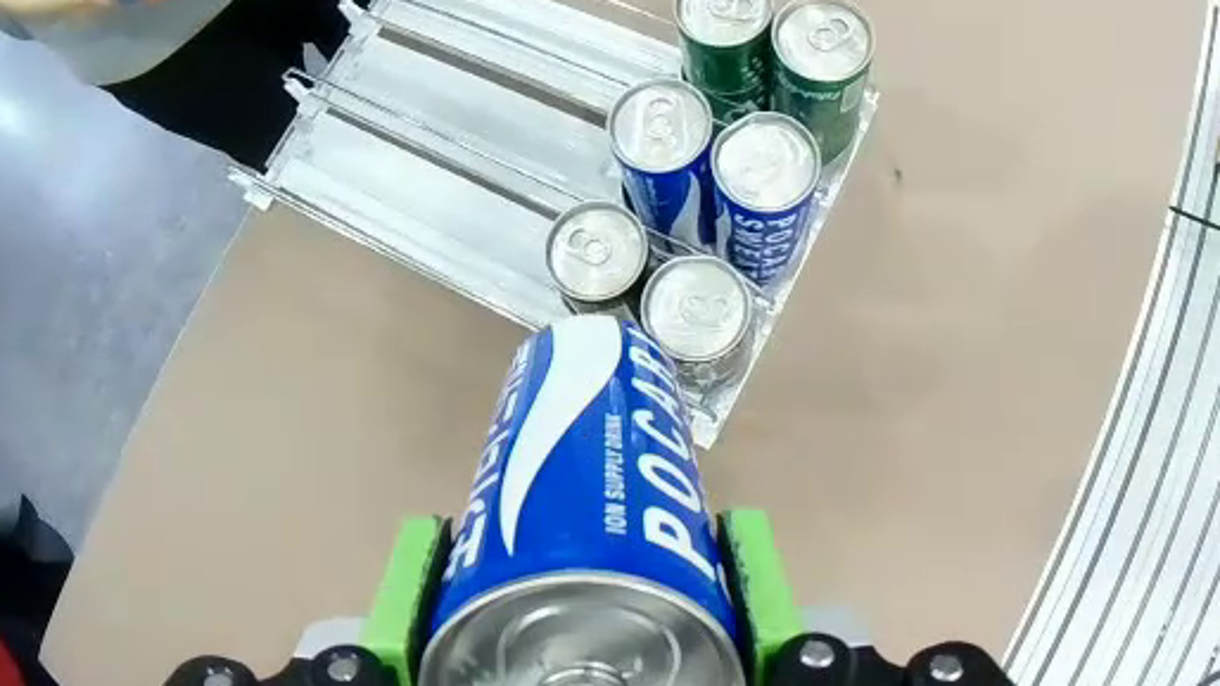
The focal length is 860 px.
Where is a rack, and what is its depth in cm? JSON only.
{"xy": [445, 138], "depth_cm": 58.3}
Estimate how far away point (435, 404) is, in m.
0.541
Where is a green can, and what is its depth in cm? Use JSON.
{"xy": [824, 34], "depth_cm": 40.8}
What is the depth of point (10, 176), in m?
1.819
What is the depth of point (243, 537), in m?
0.539
